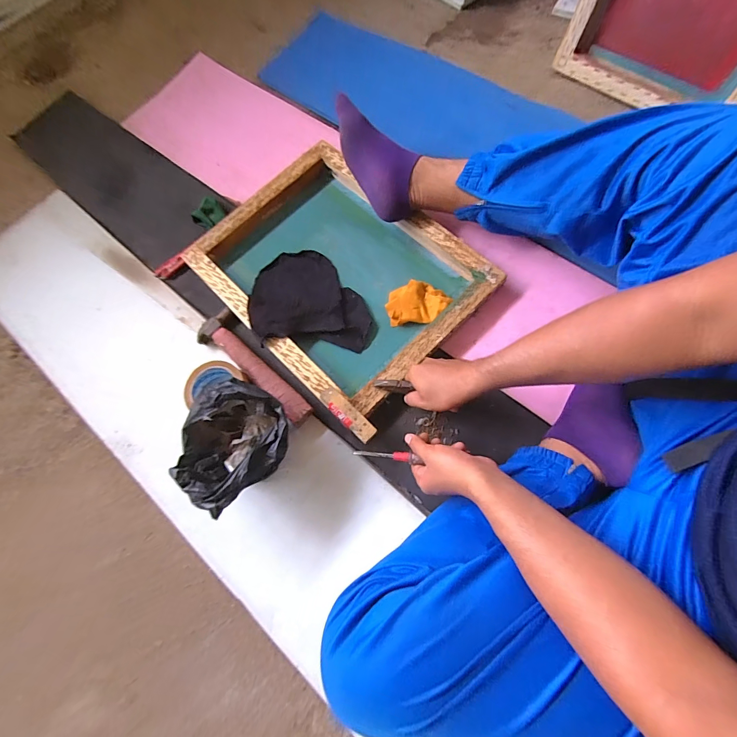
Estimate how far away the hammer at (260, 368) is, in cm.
65.1
